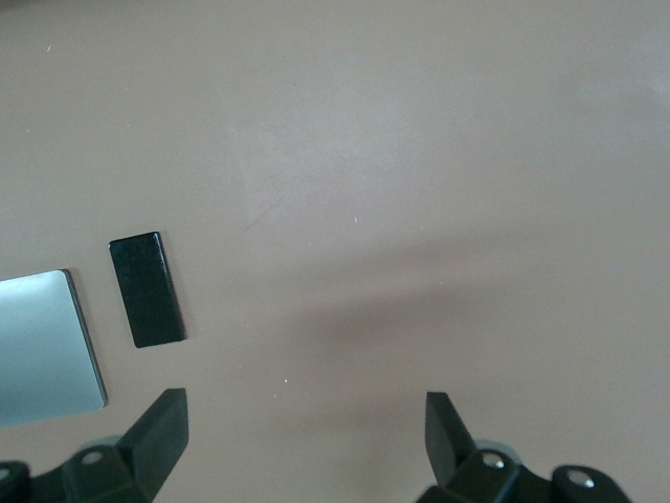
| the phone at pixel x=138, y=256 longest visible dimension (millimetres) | 155 |
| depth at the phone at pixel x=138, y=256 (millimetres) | 561 |
